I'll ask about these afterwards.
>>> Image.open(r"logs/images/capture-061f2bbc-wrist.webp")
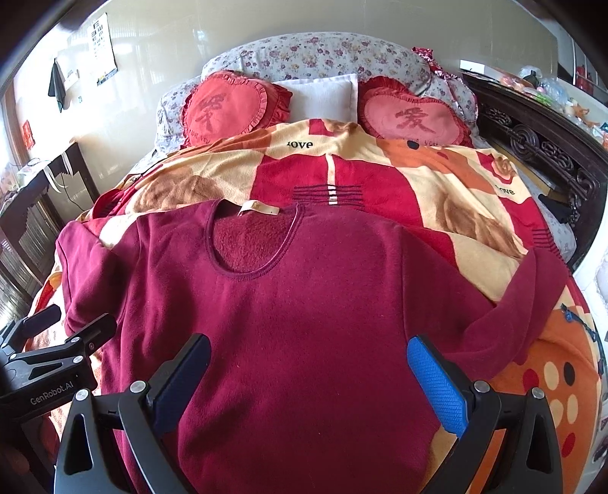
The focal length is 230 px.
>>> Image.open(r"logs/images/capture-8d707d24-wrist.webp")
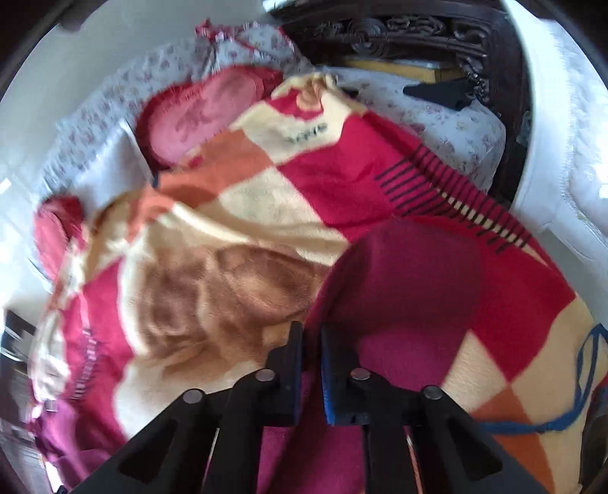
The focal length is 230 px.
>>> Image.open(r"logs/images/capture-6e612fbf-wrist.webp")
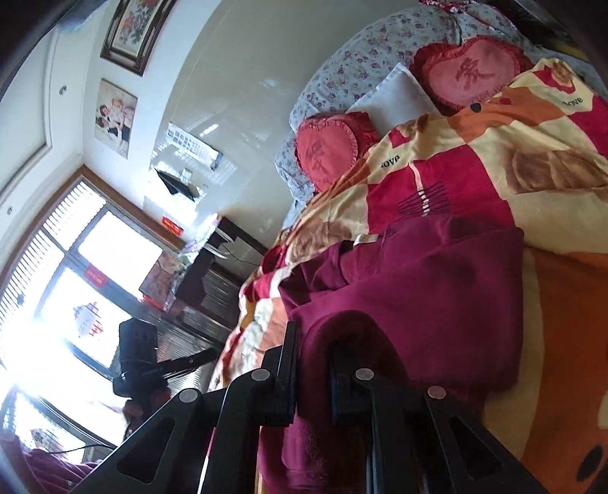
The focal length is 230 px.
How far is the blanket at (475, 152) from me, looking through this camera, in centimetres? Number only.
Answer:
28.3
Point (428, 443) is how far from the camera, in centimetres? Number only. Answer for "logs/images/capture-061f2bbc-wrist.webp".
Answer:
12.1
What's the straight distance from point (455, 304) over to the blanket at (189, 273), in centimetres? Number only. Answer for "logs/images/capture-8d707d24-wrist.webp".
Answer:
22.1
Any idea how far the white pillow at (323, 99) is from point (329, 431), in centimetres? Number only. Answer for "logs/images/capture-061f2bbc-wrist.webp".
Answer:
77.9
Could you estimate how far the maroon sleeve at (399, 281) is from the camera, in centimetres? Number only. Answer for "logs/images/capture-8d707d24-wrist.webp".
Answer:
12.5
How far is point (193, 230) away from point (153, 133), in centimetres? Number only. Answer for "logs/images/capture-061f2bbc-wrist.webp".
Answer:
136.8
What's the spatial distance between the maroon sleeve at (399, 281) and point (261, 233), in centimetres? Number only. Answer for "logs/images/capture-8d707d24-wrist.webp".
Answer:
13.4
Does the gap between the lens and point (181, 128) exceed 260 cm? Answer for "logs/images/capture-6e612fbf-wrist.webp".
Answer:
No.
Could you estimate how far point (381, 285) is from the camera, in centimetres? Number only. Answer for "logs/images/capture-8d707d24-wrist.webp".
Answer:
12.7
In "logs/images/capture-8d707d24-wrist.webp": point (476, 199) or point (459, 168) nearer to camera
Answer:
point (476, 199)
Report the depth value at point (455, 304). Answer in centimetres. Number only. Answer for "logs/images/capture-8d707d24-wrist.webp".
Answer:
11.3
